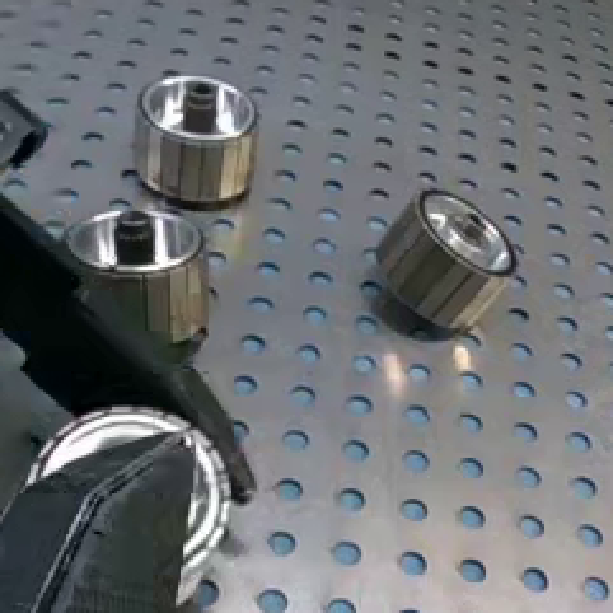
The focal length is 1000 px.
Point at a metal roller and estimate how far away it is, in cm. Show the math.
Location: (443, 258)
Endpoints: (393, 221), (495, 297)
Span in the image = sqrt((495 - 393)^2 + (297 - 221)^2) = 127 px
Physical span: about 3.5 cm
Distance = focal length * physical span / span in the image = 1000 * 3.5 / 127 = 27.6 cm
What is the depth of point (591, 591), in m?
0.24
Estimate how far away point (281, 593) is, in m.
0.22
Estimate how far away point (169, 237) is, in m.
0.25
